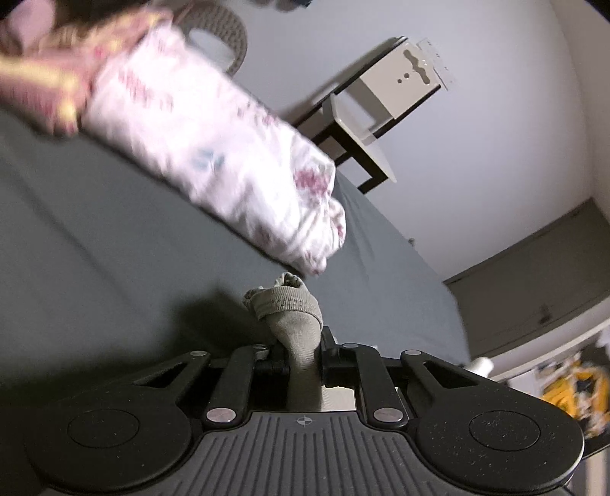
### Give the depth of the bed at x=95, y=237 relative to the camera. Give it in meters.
Its depth is about 0.138 m.

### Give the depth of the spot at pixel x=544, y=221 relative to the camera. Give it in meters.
Its depth is about 1.949 m.

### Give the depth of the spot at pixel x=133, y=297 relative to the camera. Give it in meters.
Its depth is about 0.144 m.

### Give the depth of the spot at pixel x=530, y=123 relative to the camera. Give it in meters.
Its depth is about 1.303 m.

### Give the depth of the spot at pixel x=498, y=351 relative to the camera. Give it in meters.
Its depth is about 1.923 m.

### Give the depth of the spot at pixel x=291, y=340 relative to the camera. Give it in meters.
Its depth is about 0.120 m.

